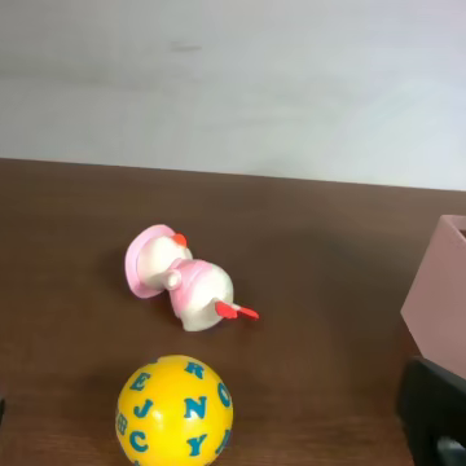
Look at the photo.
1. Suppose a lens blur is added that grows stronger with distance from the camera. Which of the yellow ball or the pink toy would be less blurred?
the yellow ball
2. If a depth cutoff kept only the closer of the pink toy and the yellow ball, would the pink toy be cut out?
yes
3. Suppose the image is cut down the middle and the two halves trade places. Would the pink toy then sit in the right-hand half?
yes
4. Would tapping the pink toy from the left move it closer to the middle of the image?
yes
